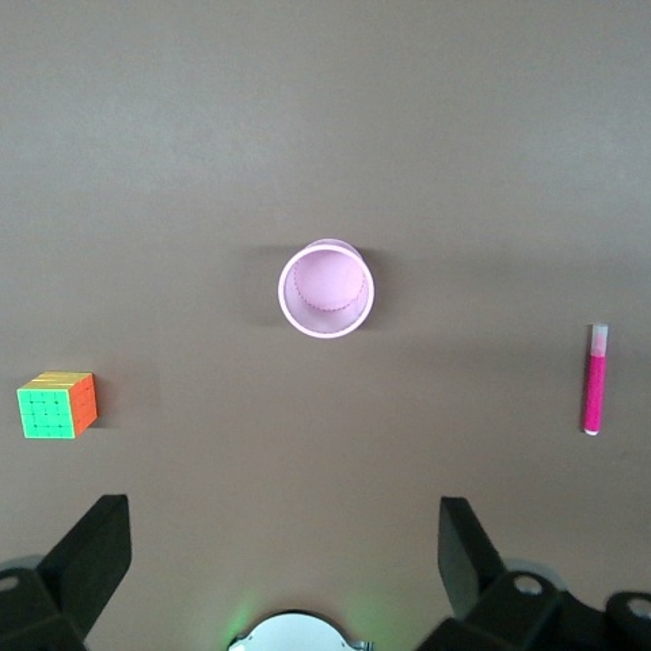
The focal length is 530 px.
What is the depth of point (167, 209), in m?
0.578
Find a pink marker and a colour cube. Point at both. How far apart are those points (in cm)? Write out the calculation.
Pink marker: at (601, 331), depth ≈ 58.7 cm
Colour cube: at (58, 400), depth ≈ 57.8 cm
Gap across the image ≈ 60.9 cm
Depth gap = 58.7 - 57.8 = 0.9 cm
Straight-line distance = √(gap across the image² + depth gap²) = √(60.9² + 0.9²) = 60.9 cm
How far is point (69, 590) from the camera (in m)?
0.116
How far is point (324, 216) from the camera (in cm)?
57.2
